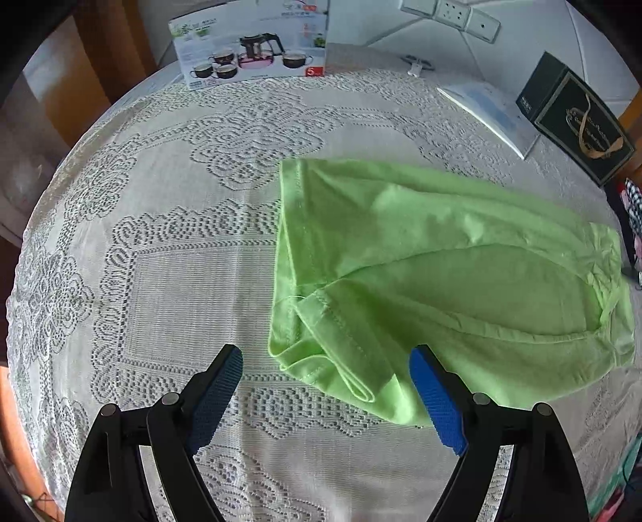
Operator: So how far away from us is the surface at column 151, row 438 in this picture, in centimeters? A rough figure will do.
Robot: 5 centimeters
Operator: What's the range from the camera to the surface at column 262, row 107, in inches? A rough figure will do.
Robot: 9 inches
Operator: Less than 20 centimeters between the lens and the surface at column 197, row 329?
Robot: Yes
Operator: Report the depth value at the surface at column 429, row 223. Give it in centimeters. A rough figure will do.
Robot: 17 centimeters
